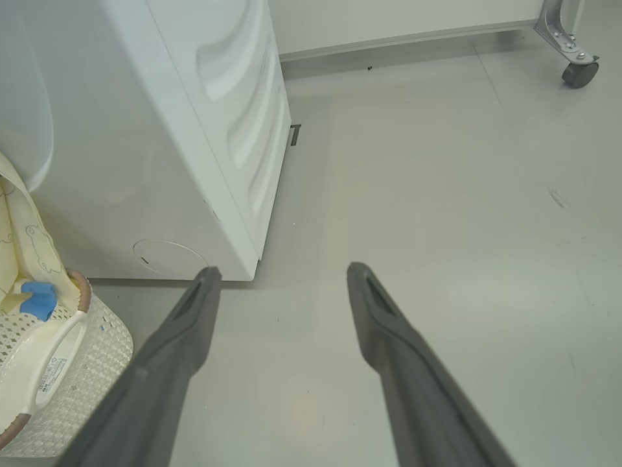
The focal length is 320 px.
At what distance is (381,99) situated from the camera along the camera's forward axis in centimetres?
79.7

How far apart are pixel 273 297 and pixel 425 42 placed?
0.833m

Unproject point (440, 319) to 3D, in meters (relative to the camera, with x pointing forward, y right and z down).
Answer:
(0.444, 0.175, 0.116)

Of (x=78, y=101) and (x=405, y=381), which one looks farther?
(x=78, y=101)

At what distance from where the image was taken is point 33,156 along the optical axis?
32.8cm

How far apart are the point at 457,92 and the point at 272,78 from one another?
17.73 inches

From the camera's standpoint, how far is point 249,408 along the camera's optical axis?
40.1 cm

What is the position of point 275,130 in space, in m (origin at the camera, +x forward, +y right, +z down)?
(0.624, -0.071, -0.205)

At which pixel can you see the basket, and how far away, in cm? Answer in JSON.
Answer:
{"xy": [98, 363], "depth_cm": 38.1}

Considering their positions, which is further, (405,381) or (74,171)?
(74,171)

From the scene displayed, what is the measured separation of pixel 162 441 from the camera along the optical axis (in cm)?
6.1

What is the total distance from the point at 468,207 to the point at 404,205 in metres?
0.103

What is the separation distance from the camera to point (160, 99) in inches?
10.28

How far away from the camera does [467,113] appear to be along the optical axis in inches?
28.09

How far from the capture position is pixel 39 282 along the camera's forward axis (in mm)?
412

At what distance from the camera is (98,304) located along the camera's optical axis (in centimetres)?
40.0

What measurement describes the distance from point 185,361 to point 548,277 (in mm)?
534

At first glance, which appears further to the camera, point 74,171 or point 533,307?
point 533,307
